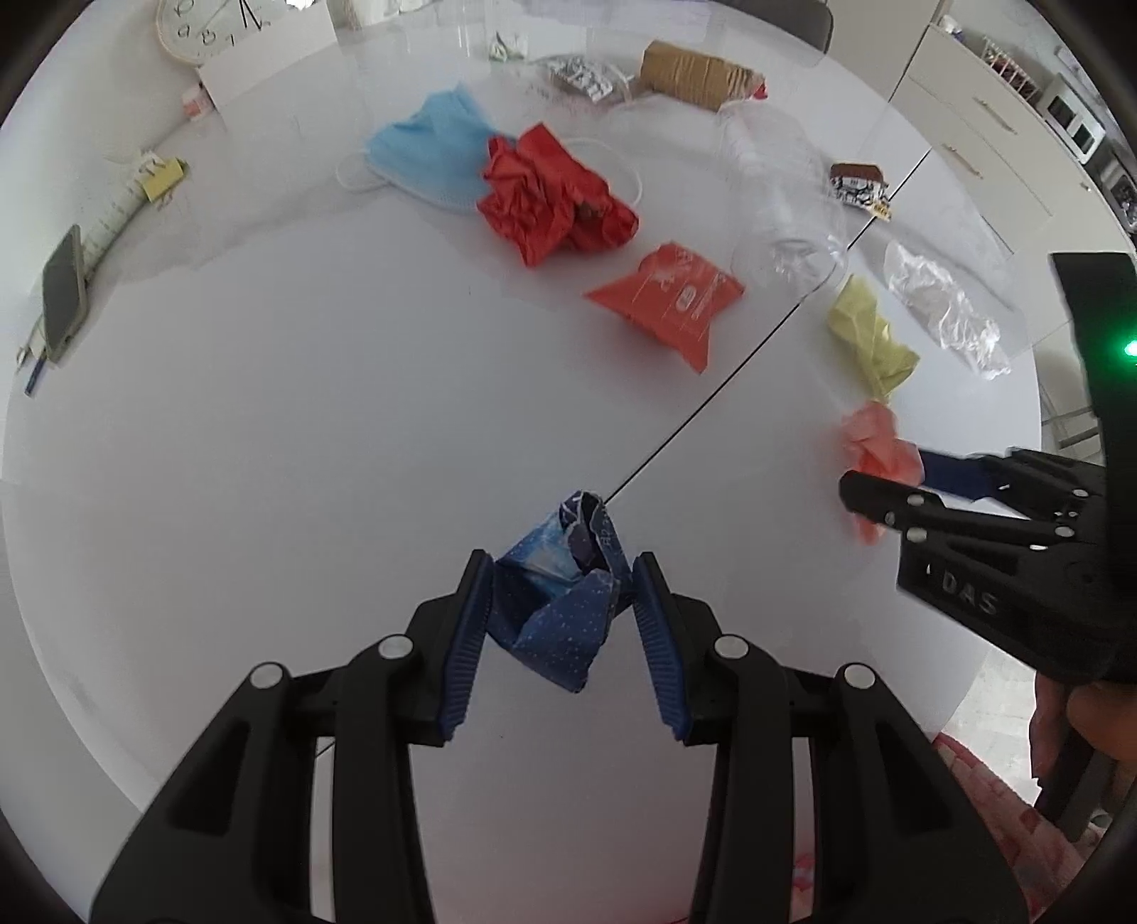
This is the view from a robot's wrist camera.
[request] is the blue wad thinner than 2 cm across
Reply YES or NO.
[reply] NO.
[request] Find the real distance, not the image one, between the blue wad seen at <562, 585> and the orange packet seen at <676, 290>. Measure in cm.
[reply] 13
[request] The blue wad and the orange packet: which one is nearer to the camera?
[reply] blue wad
